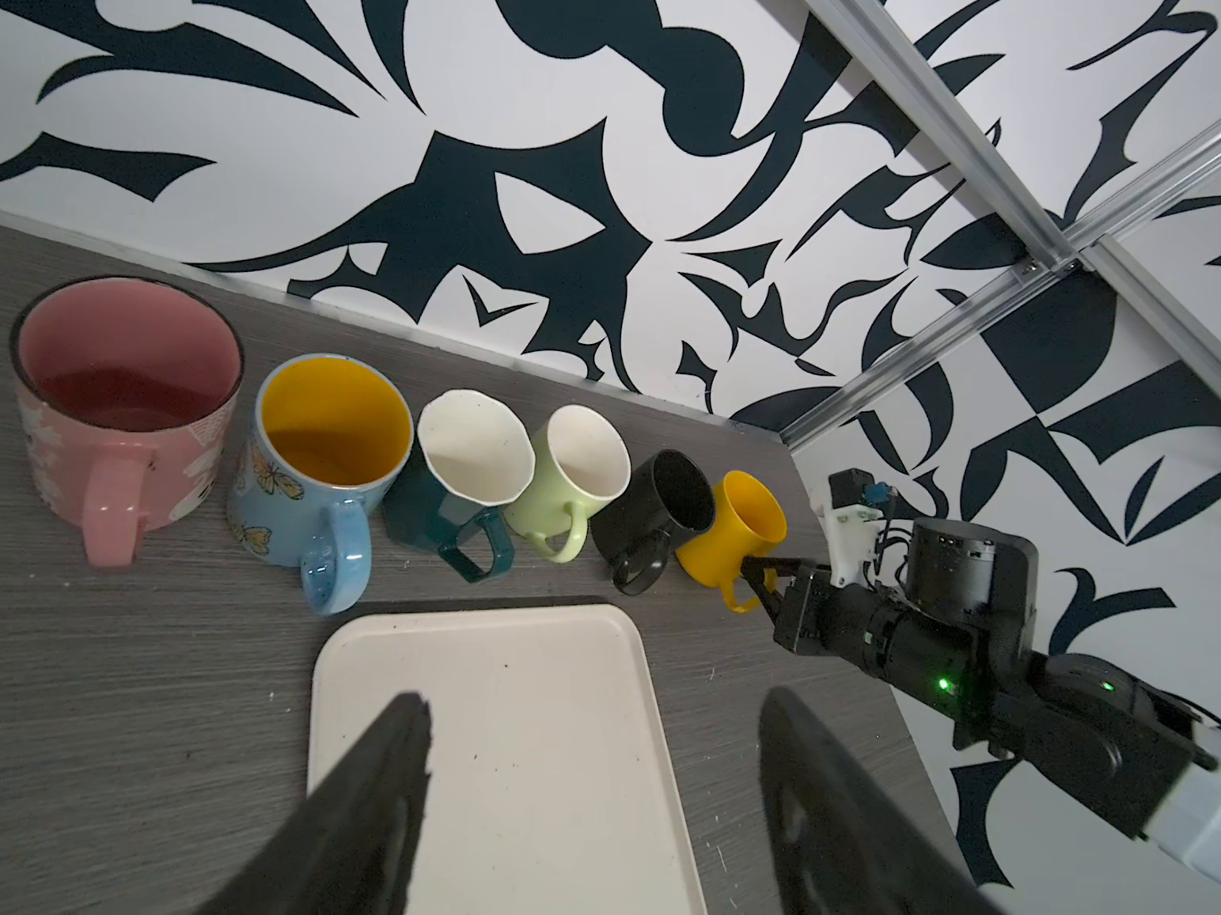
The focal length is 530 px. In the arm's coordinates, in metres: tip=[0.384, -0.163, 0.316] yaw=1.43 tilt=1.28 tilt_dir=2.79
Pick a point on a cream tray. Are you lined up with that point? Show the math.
Cream tray: pixel (533, 754)
Spot straight below the gripper: (255, 879)
Error right in the image ~ 0.158 m
Error up in the image ~ 0.071 m
Image right, in the arm's axes = (cos(yaw), sin(yaw)) = (cos(1.43), sin(1.43)) = (0.140, 0.990)
Image up, in the arm's axes = (-sin(yaw), cos(yaw)) = (-0.990, 0.140)
Move = error right * image right + error up * image up = 0.158 * (0.140, 0.990) + 0.071 * (-0.990, 0.140) = (-0.048, 0.166) m
New position = tip + move = (0.384, -0.163) + (-0.048, 0.166) = (0.336, 0.003) m
Length of the move = sqrt((-0.048)**2 + 0.166**2) = 0.173 m
Lined up (within 0.02 m)? 0.173 >= 0.02, so no
